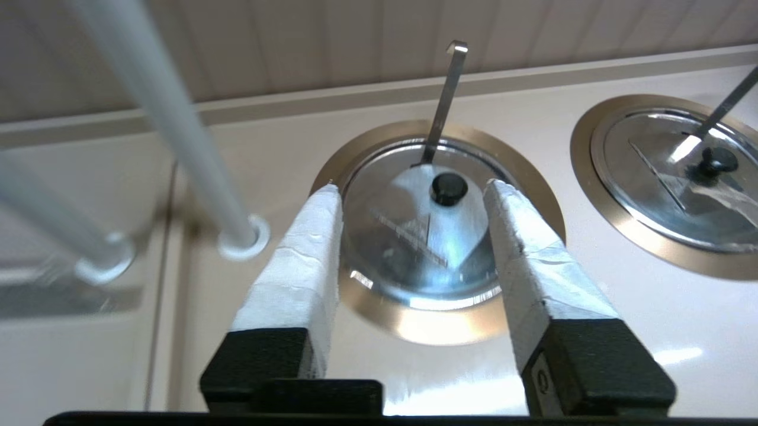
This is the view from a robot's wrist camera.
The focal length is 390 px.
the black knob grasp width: 44 millimeters
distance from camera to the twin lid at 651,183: 495 millimeters
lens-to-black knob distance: 466 millimeters
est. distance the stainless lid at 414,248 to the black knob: 84 millimeters
